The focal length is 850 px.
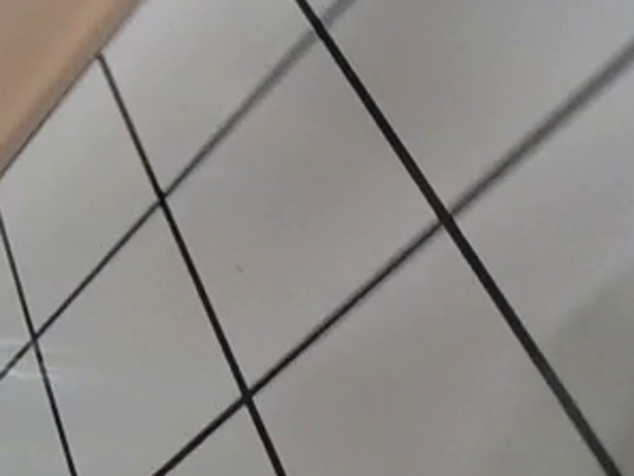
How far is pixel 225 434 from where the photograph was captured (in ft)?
1.016

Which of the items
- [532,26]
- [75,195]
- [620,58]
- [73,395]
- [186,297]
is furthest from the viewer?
[75,195]

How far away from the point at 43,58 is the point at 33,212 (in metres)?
0.082

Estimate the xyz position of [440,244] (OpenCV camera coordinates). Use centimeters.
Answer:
(4.0, 0.2, 26.8)

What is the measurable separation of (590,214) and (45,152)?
0.286 meters

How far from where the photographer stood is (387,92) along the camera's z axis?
0.967 feet

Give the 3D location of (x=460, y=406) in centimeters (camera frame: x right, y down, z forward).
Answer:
(4.3, 5.1, 25.1)

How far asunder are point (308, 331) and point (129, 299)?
10.1 cm

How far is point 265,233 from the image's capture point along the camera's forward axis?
0.318 m

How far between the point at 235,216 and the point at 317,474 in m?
0.105

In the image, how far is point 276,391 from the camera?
0.298 m

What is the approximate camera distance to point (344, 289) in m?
0.288

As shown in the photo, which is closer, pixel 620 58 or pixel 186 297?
pixel 620 58

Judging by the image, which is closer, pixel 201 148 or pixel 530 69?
pixel 530 69

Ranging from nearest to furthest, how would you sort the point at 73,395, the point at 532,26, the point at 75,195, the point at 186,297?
1. the point at 532,26
2. the point at 186,297
3. the point at 73,395
4. the point at 75,195

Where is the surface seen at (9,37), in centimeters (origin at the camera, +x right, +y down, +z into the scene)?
(-15.4, -10.1, 43.3)

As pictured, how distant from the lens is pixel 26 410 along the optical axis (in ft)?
1.281

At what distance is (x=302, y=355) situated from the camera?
11.60 inches

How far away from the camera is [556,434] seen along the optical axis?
9.08 inches

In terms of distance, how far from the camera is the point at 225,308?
324 millimetres

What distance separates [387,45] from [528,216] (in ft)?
0.287

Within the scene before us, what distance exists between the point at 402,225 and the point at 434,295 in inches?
1.09

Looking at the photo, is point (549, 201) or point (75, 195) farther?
point (75, 195)
